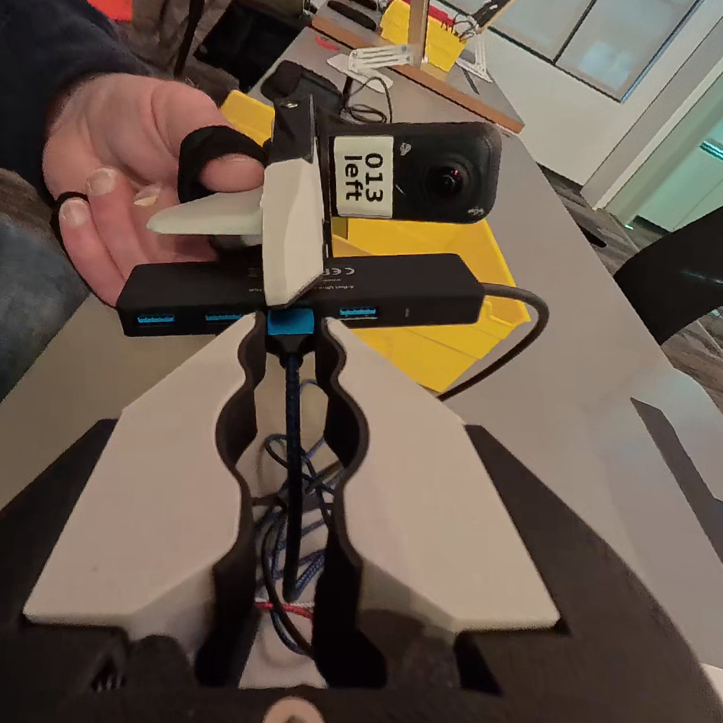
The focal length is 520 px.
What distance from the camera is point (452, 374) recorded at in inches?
18.25

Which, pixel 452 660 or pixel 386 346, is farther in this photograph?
pixel 386 346

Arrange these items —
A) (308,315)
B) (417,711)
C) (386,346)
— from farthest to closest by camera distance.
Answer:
(386,346)
(308,315)
(417,711)

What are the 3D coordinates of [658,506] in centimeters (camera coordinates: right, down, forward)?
(26.9, 13.4, 52.4)

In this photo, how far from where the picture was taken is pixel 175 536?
2.74 inches

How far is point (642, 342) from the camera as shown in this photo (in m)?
0.862

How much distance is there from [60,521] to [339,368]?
60 mm

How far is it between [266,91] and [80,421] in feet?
2.670

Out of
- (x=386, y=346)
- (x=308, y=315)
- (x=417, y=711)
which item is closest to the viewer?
(x=417, y=711)

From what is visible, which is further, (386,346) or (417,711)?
(386,346)

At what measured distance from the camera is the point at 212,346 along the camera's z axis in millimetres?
112

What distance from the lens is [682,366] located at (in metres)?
3.110

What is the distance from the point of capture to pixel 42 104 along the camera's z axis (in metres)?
0.225

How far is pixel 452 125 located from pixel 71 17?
0.188 meters

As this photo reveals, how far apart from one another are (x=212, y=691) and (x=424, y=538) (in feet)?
0.114

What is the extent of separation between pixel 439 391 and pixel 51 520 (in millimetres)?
426

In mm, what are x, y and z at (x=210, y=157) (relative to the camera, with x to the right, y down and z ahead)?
(-54, -71, 179)

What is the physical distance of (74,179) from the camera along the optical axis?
222 millimetres

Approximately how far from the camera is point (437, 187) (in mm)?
261

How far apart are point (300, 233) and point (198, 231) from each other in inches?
1.41

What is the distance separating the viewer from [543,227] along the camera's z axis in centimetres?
111.2

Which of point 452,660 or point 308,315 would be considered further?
point 308,315

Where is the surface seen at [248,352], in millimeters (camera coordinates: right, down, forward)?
(-26, -2, 115)
